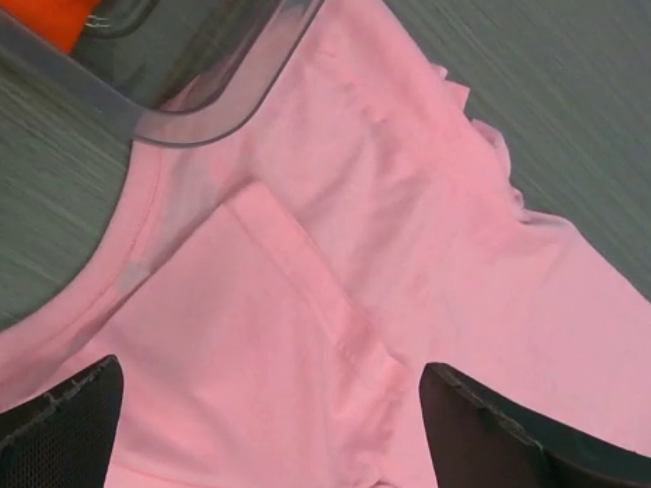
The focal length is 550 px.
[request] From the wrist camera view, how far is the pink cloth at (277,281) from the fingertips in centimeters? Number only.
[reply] 16.8
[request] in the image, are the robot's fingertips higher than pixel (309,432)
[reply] yes
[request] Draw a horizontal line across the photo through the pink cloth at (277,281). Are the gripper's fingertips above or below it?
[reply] below
